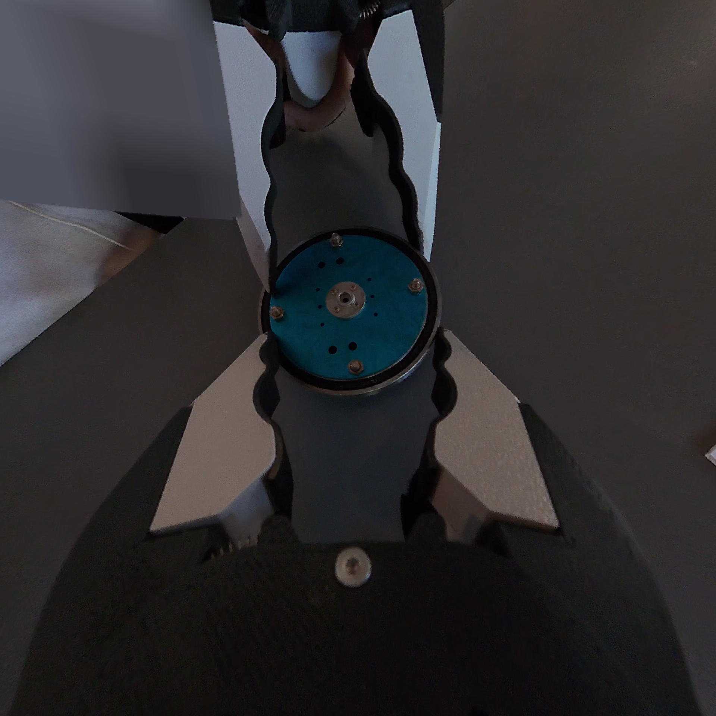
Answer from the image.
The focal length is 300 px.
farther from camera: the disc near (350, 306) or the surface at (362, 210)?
The surface at (362, 210) lies farther out.
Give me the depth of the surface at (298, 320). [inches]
I'd estimate 5.8 in.
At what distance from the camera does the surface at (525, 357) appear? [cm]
Estimated at 16.0 cm.
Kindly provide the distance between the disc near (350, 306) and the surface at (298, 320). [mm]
approx 27 mm
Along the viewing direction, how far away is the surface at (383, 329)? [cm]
14.2 cm from the camera.
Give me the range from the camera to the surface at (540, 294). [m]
0.169 m, roughly.
